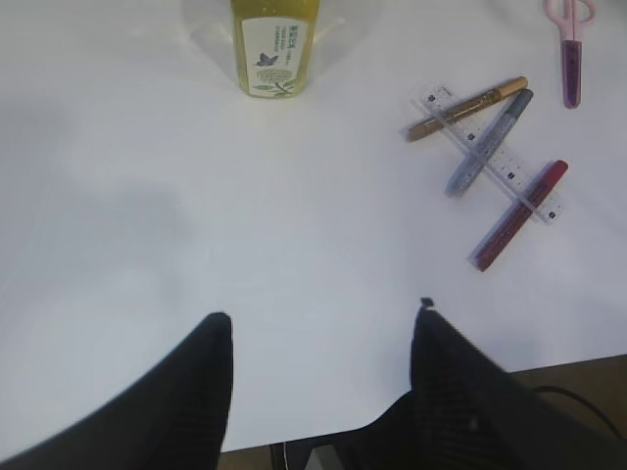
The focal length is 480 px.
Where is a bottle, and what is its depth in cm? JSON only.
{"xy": [272, 29], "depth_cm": 31.8}
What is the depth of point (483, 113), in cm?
45.4
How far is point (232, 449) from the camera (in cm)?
38.8
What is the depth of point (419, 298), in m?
0.418
